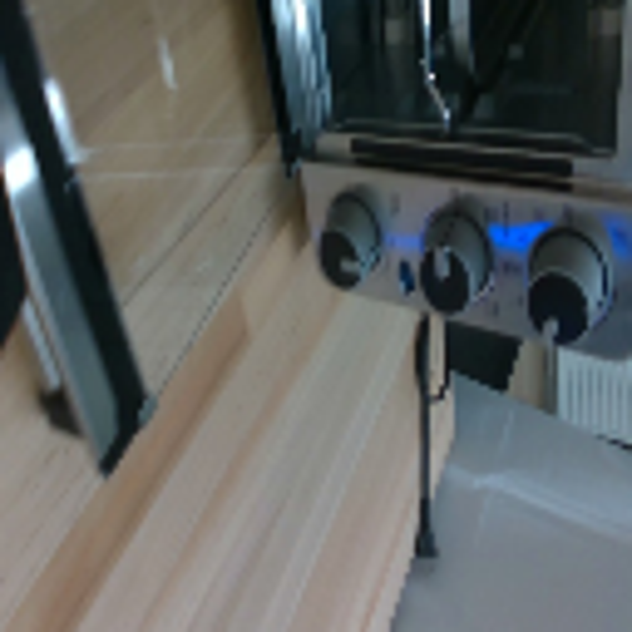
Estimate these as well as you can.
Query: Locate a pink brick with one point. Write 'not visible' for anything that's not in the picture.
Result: not visible
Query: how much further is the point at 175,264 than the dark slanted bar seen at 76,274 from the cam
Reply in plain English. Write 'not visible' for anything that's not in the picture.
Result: It's 97 millimeters farther away.
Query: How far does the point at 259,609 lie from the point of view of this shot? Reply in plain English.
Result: Maybe 437 millimeters.
